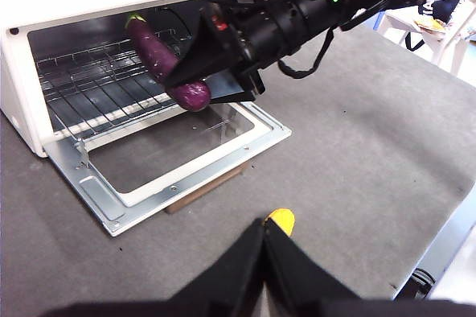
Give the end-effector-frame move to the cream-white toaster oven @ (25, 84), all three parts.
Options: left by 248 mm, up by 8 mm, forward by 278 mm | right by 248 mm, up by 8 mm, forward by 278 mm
left by 248 mm, up by 8 mm, forward by 278 mm
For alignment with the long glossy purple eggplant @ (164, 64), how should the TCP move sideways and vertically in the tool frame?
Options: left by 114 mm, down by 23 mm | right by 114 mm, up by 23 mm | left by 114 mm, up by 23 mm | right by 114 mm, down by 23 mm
left by 114 mm, up by 23 mm
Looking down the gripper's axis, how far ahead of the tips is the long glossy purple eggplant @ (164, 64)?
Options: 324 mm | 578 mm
324 mm
